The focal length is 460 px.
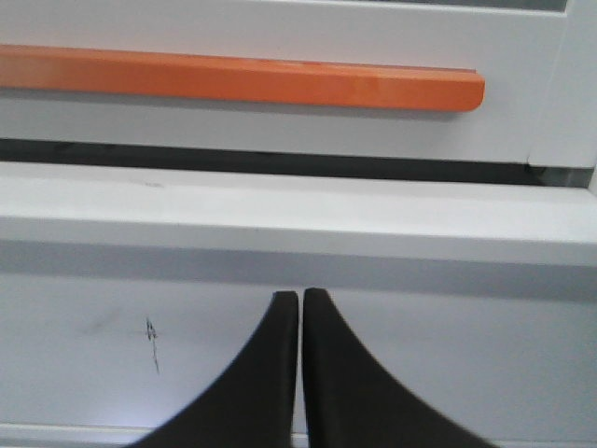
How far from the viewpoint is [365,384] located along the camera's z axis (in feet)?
0.249

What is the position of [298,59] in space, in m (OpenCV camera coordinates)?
(0.000, -0.097, 0.305)

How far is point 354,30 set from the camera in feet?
0.971

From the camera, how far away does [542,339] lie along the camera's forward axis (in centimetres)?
33.7

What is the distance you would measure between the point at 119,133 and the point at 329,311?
265mm

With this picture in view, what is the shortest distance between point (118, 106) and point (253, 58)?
98 millimetres

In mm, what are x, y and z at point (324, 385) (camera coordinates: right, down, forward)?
(4, 29, 78)

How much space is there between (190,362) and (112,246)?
0.117m

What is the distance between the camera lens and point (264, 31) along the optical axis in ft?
0.975

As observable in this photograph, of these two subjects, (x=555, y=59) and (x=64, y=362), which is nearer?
(x=555, y=59)

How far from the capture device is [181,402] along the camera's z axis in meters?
0.383

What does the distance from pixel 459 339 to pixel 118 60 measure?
0.301 meters

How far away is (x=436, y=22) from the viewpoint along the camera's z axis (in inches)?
11.53

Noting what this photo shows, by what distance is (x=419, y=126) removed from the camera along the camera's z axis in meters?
0.323

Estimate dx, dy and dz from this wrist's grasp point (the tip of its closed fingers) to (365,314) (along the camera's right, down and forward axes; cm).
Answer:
(4.8, 4.6, 21.4)

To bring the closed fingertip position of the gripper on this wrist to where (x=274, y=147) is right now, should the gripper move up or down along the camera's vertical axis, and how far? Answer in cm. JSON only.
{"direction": "up", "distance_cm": 7.2}

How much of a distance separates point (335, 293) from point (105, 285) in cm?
15.7

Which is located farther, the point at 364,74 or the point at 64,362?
the point at 64,362

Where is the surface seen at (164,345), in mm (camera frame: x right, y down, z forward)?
(-99, 103, 350)

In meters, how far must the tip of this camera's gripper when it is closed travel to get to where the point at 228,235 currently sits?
0.183

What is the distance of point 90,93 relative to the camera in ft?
1.028

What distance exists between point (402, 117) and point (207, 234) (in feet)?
0.502

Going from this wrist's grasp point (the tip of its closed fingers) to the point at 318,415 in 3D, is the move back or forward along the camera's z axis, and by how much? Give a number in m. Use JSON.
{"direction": "back", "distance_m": 0.040}

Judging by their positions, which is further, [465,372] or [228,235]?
[465,372]

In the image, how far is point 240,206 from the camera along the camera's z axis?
29.5 centimetres
